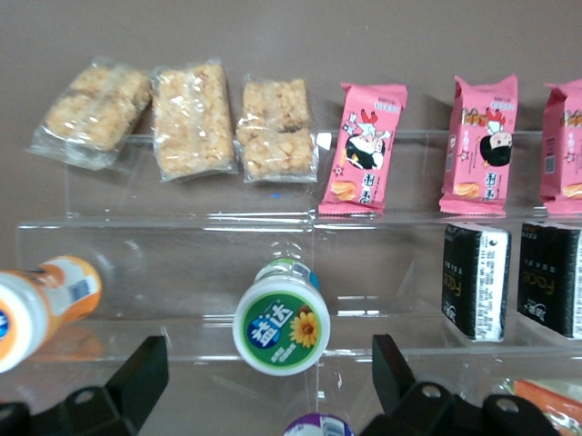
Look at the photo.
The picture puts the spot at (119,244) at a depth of 36 centimetres.
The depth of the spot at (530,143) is 36 centimetres.
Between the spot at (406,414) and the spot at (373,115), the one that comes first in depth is the spot at (406,414).
